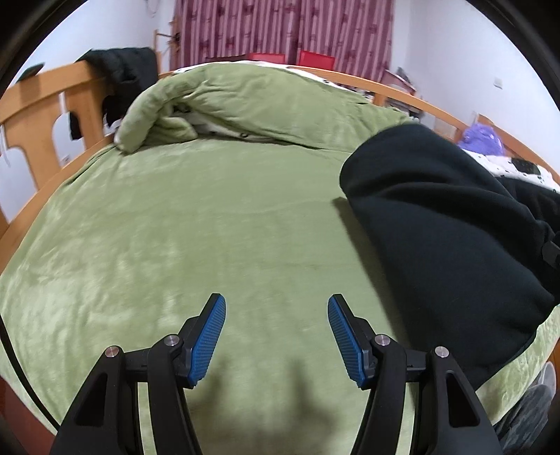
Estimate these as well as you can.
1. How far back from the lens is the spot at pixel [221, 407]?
Roughly 14.6 cm from the viewpoint.
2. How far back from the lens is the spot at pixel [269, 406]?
Roughly 15.2 cm from the viewpoint.
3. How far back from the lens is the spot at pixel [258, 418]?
Roughly 14.3 cm from the viewpoint.
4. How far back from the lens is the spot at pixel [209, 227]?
Roughly 31.1 cm from the viewpoint.
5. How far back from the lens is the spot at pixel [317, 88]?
Roughly 64.9 cm from the viewpoint.
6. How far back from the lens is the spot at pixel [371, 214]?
Roughly 25.6 cm from the viewpoint.
